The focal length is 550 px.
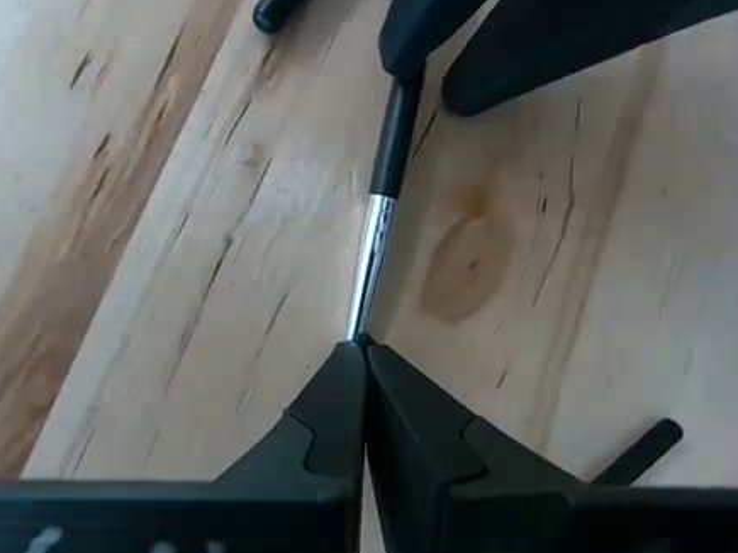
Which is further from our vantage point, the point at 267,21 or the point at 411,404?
the point at 267,21

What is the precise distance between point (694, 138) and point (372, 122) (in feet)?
0.264

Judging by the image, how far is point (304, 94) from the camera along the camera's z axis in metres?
0.111

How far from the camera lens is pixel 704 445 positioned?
0.439ft

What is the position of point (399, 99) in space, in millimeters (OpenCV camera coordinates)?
(6, -36, 112)

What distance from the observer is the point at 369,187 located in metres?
0.113

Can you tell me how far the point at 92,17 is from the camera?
9.9cm

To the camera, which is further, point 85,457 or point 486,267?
point 486,267

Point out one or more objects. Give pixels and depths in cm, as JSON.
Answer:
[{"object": "slim makeup brush", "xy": [372, 246], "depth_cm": 11.1}]

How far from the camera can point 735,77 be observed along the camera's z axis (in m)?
0.142

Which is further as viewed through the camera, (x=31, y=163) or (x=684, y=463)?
(x=684, y=463)

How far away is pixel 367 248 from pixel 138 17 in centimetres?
6.3

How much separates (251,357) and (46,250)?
0.140 ft

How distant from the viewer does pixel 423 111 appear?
118 millimetres

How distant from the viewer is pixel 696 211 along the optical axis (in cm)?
13.7

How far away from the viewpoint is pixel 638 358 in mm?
130

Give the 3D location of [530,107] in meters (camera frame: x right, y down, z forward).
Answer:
(0.035, -0.038, 0.126)

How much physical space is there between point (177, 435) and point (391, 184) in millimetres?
64
